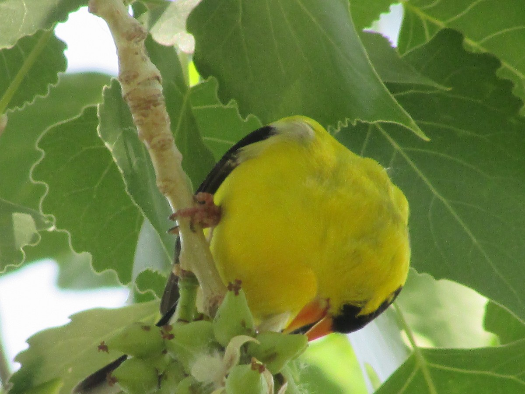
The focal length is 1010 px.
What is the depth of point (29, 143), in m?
0.364
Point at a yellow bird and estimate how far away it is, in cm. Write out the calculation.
Pixel: (307, 229)
Opposite edges: (243, 138), (372, 318)
Apparent size = √((372 − 243)² + (318 − 138)²) = 221 px
Real size ≈ 6.7 cm
Depth = focal length × real size / apparent size = 1010 × 6.7 / 221 = 30.6 cm
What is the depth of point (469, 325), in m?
0.433
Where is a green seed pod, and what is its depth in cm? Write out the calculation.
Pixel: (233, 317)
Opposite edges: (225, 346), (239, 283)
Apparent size = √((239 − 225)² + (346 − 283)²) = 65 px
Real size ≈ 1.5 cm
Depth = focal length × real size / apparent size = 1010 × 1.5 / 65 = 23.3 cm
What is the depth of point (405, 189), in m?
0.331
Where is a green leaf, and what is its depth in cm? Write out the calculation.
Pixel: (134, 163)
Opposite edges: (104, 89), (170, 259)
Apparent size = √((170 − 104)² + (259 − 89)²) = 182 px
Real size ≈ 5.2 cm
Depth = focal length × real size / apparent size = 1010 × 5.2 / 182 = 28.9 cm
